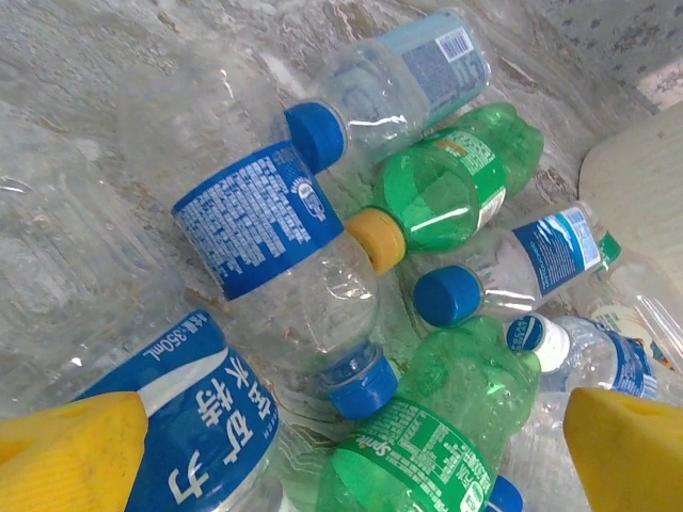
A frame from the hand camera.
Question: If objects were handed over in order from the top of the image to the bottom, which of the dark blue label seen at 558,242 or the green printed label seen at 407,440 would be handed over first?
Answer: the dark blue label

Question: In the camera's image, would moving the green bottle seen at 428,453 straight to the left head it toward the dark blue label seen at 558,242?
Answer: no

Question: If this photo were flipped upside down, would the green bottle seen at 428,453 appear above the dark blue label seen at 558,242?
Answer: yes

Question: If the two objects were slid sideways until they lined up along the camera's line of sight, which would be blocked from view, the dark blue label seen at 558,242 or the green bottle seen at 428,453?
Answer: the dark blue label

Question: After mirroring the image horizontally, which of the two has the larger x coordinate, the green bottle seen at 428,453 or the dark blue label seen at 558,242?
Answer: the green bottle

